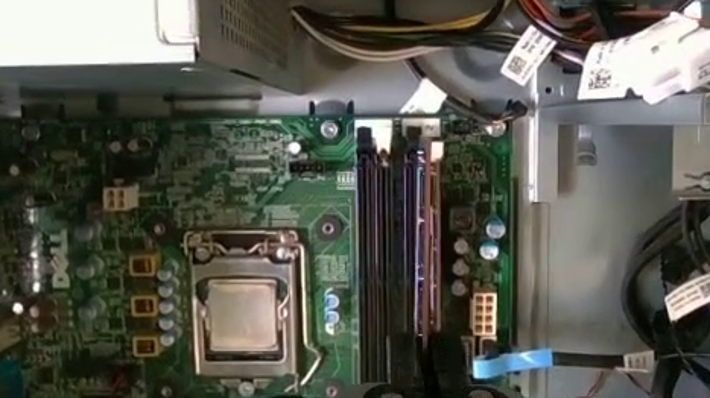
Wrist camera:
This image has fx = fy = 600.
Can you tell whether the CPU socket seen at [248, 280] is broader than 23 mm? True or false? True.
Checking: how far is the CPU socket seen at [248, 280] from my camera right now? 263 mm.
